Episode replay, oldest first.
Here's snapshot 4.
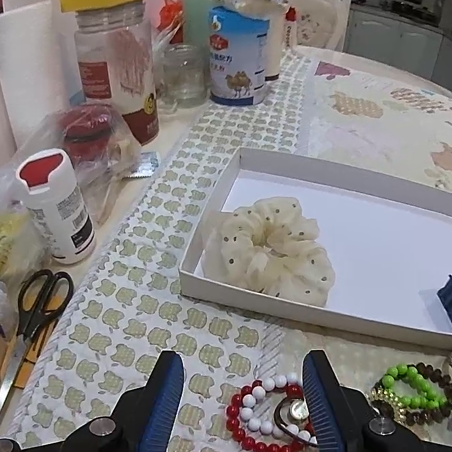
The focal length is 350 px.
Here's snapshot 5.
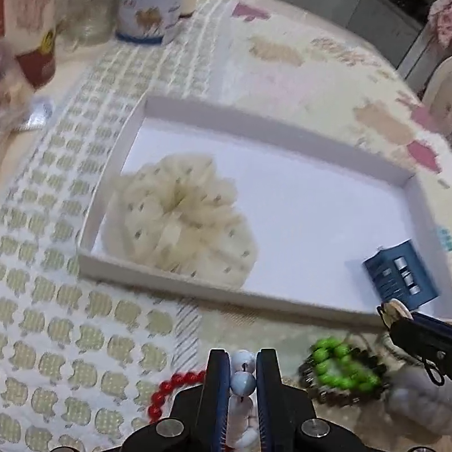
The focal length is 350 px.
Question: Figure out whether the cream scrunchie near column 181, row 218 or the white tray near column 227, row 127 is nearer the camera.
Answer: the cream scrunchie

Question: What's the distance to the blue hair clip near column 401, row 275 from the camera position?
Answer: 314 millimetres

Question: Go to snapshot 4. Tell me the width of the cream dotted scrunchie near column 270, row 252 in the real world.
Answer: 113 millimetres

